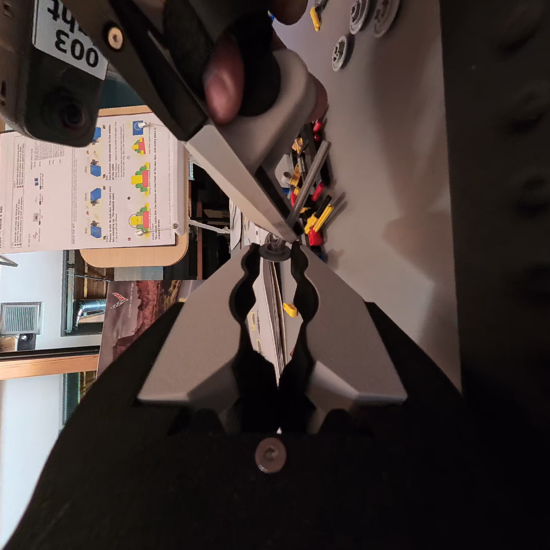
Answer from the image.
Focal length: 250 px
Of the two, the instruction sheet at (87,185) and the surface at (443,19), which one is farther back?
the instruction sheet at (87,185)
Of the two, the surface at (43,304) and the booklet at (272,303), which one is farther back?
the surface at (43,304)
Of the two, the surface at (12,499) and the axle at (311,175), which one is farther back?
the surface at (12,499)
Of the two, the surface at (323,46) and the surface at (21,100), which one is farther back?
the surface at (323,46)
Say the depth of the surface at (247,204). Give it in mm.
roughly 121 mm
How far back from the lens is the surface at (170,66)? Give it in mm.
roughly 99 mm
